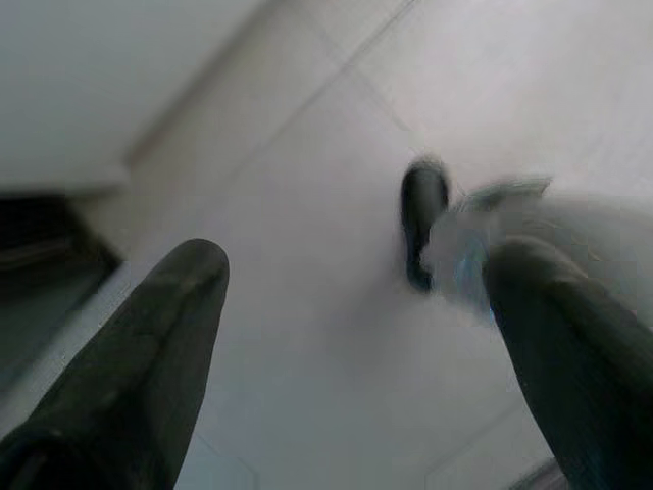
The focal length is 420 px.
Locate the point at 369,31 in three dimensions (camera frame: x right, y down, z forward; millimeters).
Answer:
(54, -290, 565)

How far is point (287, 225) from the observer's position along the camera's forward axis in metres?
0.61

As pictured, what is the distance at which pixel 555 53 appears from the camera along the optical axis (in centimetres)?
53.6

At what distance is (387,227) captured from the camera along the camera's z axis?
594 millimetres

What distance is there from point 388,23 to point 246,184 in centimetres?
29.6

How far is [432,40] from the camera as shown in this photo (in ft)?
1.83

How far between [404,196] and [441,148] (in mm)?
82

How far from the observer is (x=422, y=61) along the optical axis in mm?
561

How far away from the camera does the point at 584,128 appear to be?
1.776ft

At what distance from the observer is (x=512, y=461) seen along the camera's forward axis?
63.7 cm

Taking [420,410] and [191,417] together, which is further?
[420,410]

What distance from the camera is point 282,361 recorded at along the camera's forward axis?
0.65m

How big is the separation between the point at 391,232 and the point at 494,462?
39.6cm

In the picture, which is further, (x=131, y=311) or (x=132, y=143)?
(x=132, y=143)

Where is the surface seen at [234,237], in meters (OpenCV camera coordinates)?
(-0.143, -0.010, 0.623)

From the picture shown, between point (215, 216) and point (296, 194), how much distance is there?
12.9 centimetres

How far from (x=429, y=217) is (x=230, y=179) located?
293 millimetres

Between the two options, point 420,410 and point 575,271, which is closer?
point 575,271

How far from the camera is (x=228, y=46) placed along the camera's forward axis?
0.58 meters

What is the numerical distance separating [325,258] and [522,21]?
411 mm

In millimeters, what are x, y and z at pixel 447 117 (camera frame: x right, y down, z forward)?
(159, -171, 563)
